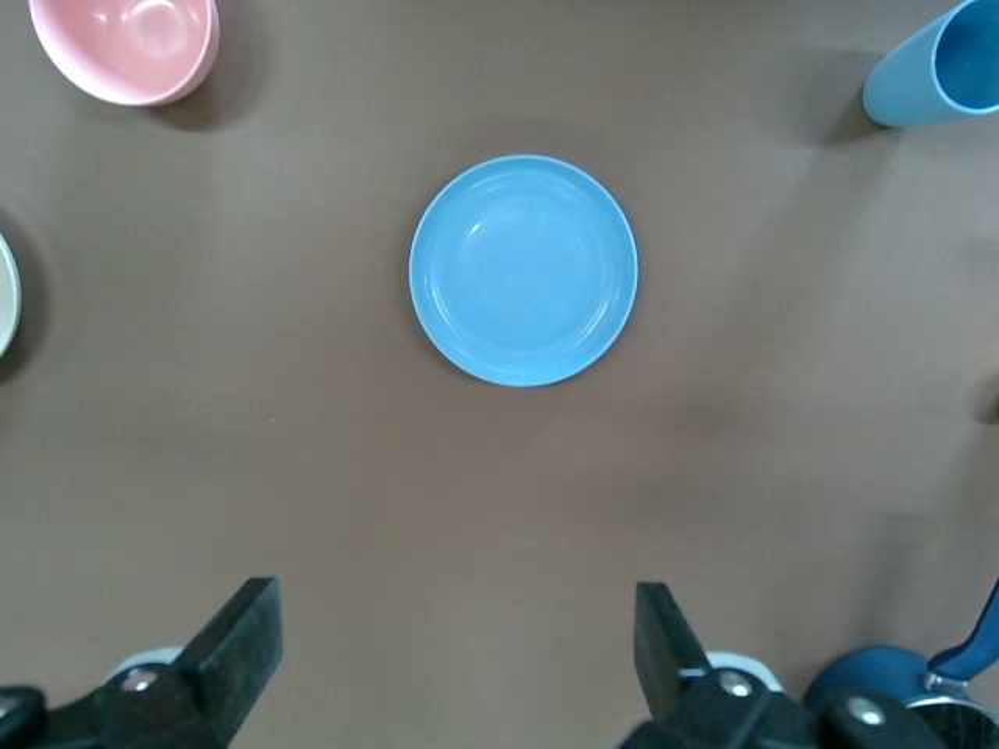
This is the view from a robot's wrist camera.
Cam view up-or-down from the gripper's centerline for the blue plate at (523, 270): up
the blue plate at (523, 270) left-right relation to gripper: right
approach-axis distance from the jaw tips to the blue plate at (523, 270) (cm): 39.6
